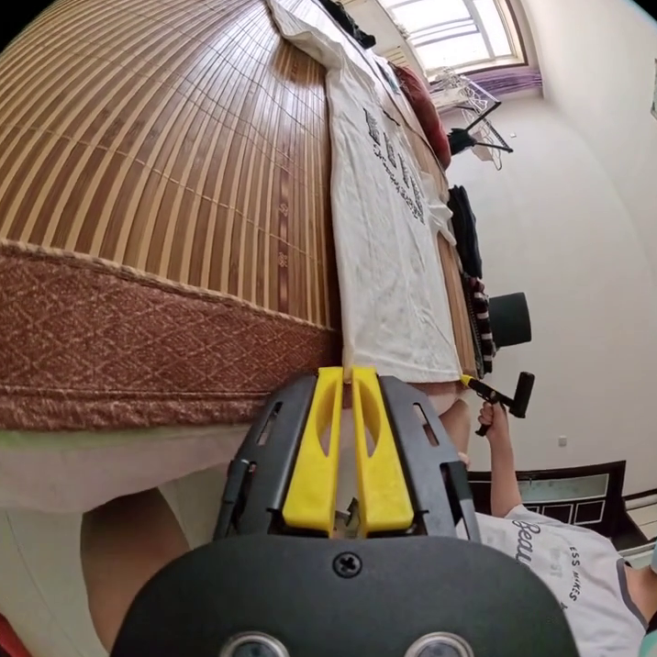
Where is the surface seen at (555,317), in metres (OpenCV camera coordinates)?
(2.942, -0.263, 2.593)

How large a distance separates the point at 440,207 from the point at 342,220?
0.874 m

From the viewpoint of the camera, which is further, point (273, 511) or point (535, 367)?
point (535, 367)

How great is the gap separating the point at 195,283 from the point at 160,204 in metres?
0.054

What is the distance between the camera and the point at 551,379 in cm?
248.0

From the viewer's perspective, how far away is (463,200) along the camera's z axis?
1091 millimetres

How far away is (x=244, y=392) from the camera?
0.150 meters

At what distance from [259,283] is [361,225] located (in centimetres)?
20.5

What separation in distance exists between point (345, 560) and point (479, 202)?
4627 mm

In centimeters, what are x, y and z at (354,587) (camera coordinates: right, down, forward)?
(0.4, 5.1, 3.4)

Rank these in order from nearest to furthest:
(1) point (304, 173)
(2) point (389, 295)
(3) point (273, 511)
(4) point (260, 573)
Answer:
(4) point (260, 573) < (3) point (273, 511) < (1) point (304, 173) < (2) point (389, 295)

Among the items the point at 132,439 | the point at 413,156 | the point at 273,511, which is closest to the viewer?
the point at 273,511

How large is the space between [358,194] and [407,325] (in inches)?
8.55

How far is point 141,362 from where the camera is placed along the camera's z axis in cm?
10.5

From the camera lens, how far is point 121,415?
3.57 inches

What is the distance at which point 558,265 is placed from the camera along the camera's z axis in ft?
8.747

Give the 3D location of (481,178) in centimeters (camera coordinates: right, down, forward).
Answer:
(242.3, -257.3, 348.0)

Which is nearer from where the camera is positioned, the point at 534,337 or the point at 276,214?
the point at 276,214

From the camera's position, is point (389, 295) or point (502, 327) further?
point (502, 327)

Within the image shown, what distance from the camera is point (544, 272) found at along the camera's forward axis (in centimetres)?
277.3

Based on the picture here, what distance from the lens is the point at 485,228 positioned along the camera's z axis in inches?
131.61

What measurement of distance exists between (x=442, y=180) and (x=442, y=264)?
753 millimetres

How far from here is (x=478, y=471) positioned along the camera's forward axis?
2668mm
